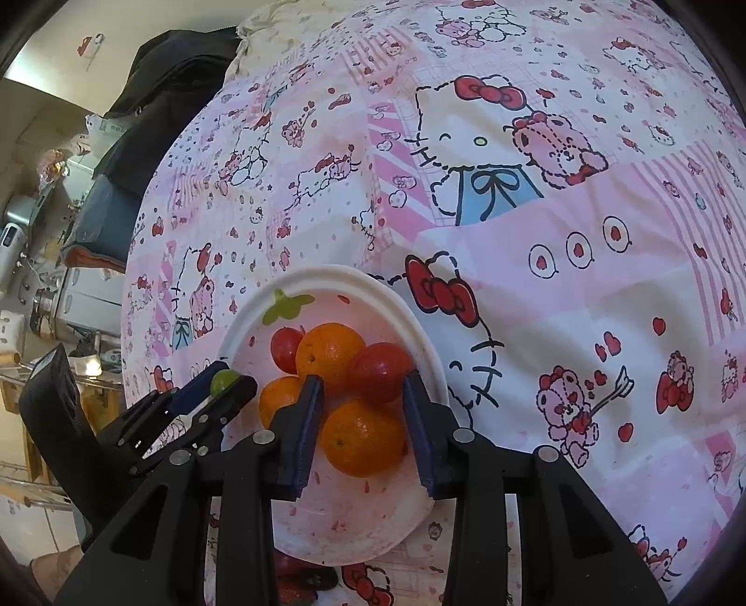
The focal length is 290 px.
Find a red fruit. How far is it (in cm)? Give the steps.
Position in the image: (283, 346)
Edge pixels: (281, 370), (288, 327)
Size in the image = sqrt((288 - 281)**2 + (370 - 327)**2) = 44 px
Physical size ~ 2.9 cm
Distance = focal length * physical size / size in the image = 290 * 2.9 / 44 = 19.1 cm
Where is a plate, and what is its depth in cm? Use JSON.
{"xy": [343, 520], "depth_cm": 14.6}
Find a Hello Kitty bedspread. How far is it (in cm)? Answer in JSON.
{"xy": [537, 171], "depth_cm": 12.1}
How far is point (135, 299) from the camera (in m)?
0.34
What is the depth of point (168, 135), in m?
0.52
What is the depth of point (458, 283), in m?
0.13
